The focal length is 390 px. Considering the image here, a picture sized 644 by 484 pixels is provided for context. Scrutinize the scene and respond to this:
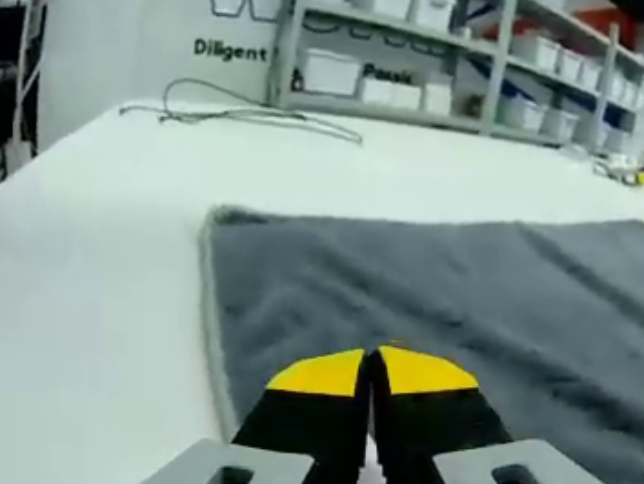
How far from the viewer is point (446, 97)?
268.1cm

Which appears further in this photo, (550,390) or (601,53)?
(601,53)

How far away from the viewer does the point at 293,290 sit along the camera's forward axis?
0.25 meters

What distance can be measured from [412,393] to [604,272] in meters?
0.36

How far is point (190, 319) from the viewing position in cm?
21.2

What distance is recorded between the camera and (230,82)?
2.51m

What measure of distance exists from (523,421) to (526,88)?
3987 millimetres

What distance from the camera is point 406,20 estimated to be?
6.824 ft

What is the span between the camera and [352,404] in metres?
0.09

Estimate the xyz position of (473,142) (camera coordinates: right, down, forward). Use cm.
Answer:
(46.2, -29.6, 108.3)

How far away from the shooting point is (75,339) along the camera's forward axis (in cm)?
17.3

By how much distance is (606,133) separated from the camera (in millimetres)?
3228

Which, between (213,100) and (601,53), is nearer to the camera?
(213,100)

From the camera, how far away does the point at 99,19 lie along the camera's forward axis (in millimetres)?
1898

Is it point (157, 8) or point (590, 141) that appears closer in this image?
point (157, 8)

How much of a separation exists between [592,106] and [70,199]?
4484mm

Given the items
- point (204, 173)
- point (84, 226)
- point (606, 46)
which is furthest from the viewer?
point (606, 46)

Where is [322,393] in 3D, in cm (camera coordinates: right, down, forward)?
(-0.1, 3.7, 9.0)

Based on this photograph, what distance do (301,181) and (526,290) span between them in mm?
299

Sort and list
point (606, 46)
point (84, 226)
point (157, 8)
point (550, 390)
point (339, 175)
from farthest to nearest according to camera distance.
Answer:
1. point (606, 46)
2. point (157, 8)
3. point (339, 175)
4. point (84, 226)
5. point (550, 390)

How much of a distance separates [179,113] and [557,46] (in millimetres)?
3142

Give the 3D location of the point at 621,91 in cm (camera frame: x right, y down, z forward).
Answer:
(312.6, -146.7, 291.5)

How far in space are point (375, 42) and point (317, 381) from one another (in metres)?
3.02
